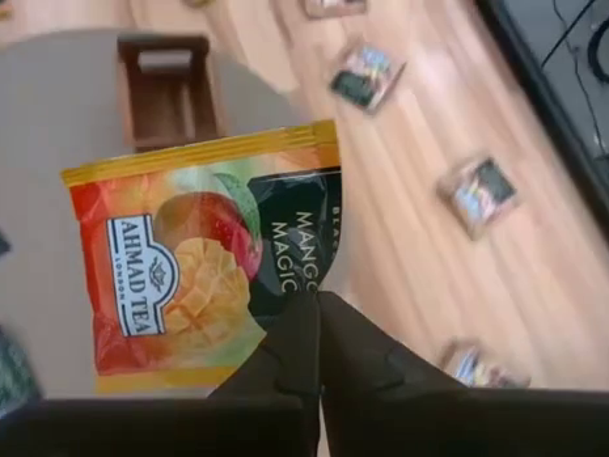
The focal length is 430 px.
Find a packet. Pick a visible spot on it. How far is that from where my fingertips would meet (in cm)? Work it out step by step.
Where the fingertips would meet: pixel (316, 311), depth ≈ 10.9 cm
Packet: pixel (207, 215), depth ≈ 11.0 cm
Ahead = object depth - fingertip depth = 11.0 - 10.9 = 0.1 cm
Right of the fingertips ≈ -2.8 cm
Down from the fingertips ≈ -2.5 cm
Total distance = √(ahead² + right² + down²) = √(0.1² + (-2.8)² + (-2.5)²) = 3.8 cm
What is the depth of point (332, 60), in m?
0.429
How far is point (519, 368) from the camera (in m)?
0.357
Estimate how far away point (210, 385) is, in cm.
11.2
